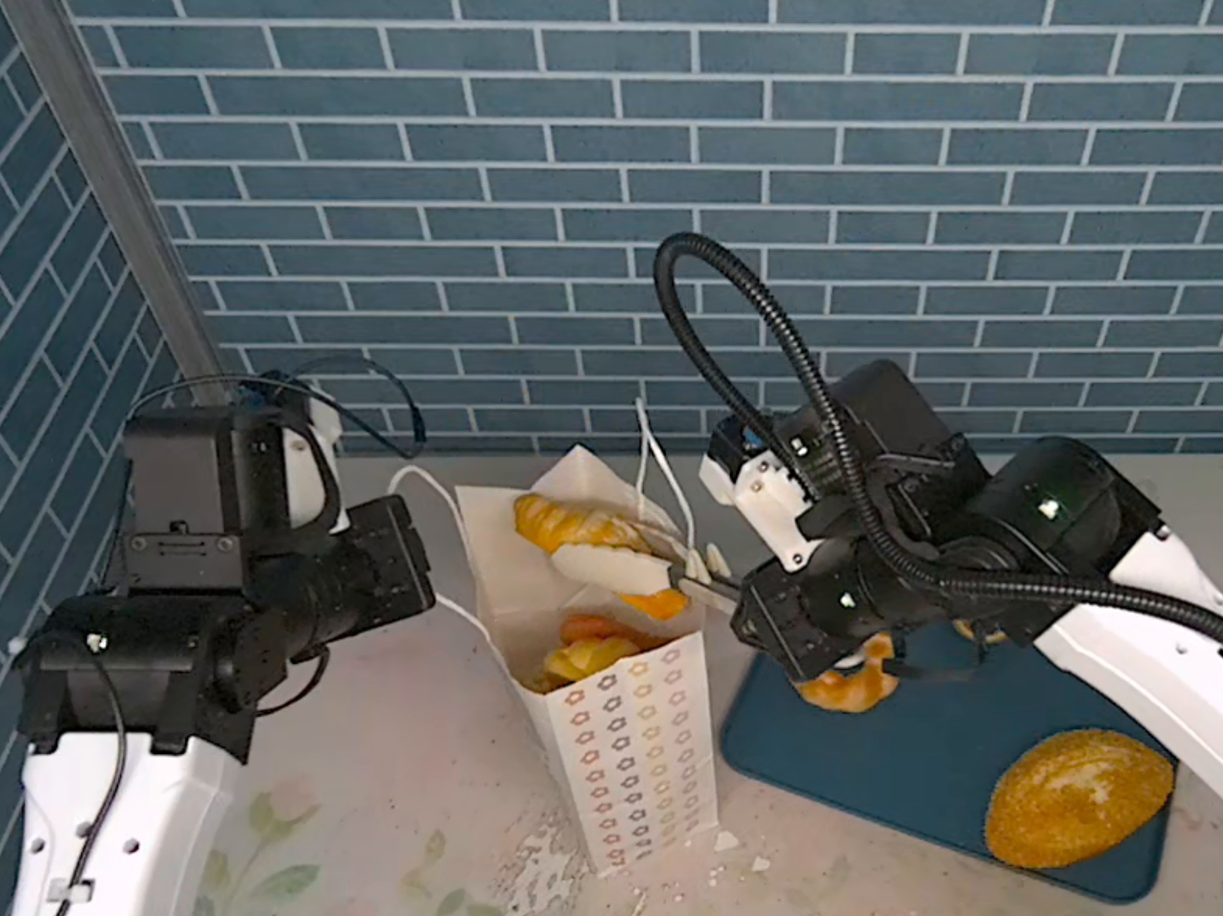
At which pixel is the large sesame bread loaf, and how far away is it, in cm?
(1069, 797), 92.1 cm
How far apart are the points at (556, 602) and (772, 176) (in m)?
0.426
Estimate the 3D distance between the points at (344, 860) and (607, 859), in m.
0.228
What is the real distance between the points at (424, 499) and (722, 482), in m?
0.227
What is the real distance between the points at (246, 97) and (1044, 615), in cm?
84.5
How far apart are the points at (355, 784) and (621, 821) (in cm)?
27.3
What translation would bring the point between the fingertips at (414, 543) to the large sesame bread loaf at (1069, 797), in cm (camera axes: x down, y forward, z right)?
20.1, 19.9, 46.8
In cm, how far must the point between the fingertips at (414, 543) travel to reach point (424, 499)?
4.7
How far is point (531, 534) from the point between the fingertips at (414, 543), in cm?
10.5
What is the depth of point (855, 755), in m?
1.002
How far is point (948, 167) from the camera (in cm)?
101.3
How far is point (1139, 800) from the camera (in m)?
0.933
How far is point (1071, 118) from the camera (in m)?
0.981
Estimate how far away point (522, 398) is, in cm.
124.1
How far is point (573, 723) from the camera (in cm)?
76.4
